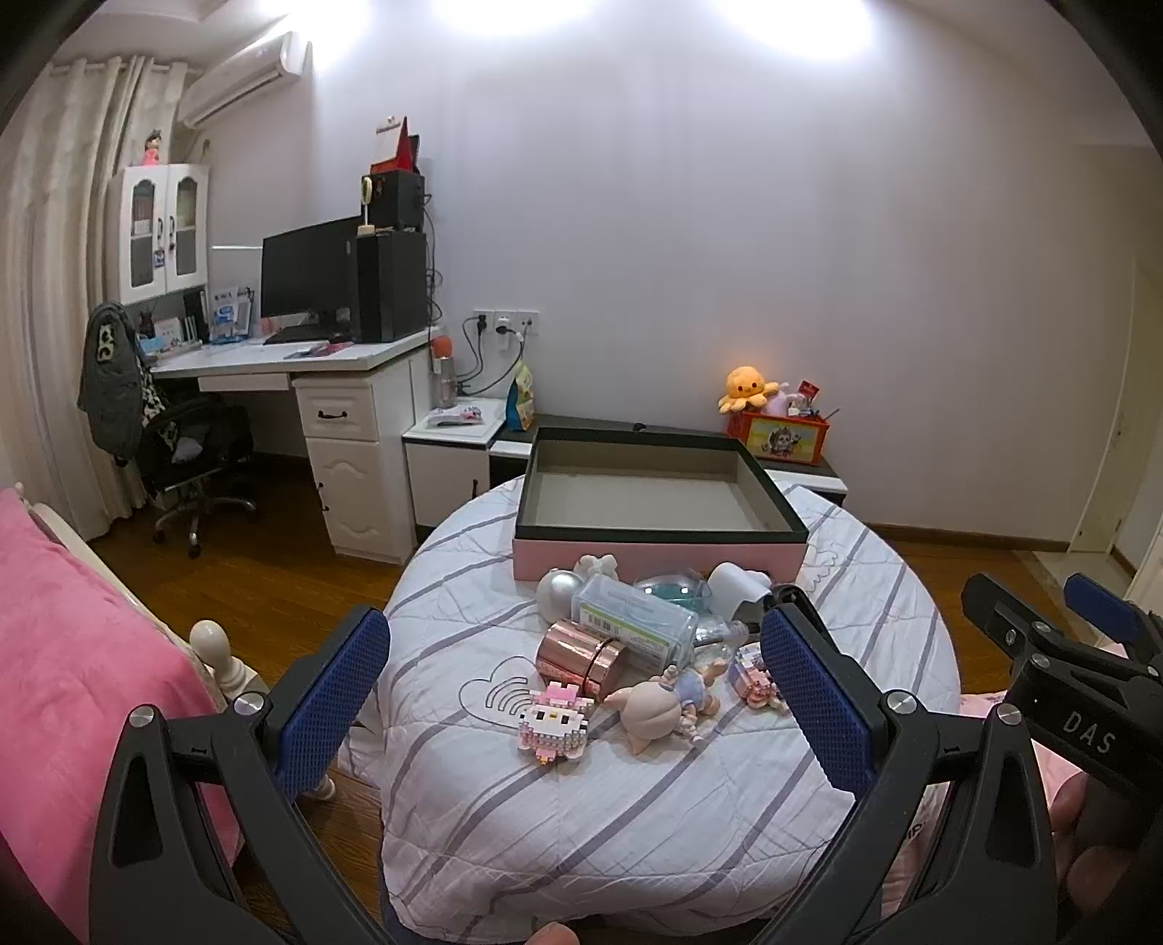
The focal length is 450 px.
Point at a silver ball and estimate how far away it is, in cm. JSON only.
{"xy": [559, 585], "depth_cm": 34.7}
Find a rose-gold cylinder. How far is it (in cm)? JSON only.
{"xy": [571, 654], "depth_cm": 28.4}
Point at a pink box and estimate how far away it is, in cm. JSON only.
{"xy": [664, 503], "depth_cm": 53.3}
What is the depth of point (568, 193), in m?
1.33
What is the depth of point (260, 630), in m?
1.10
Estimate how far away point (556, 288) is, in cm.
148.9
